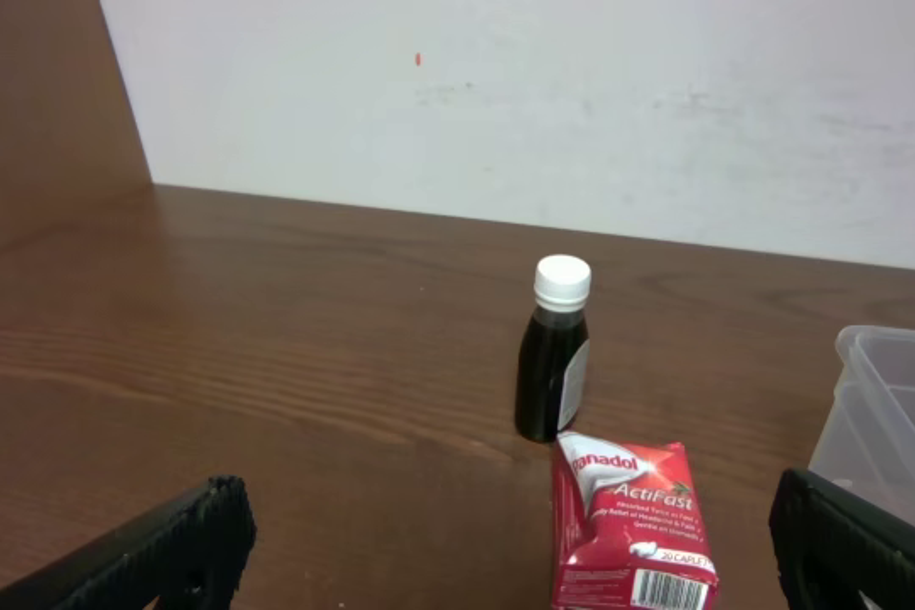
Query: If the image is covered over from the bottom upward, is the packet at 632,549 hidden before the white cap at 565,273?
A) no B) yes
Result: B
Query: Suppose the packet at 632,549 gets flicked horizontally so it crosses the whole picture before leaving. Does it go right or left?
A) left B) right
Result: A
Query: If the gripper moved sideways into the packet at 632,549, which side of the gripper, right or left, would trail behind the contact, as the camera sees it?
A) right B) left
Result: B
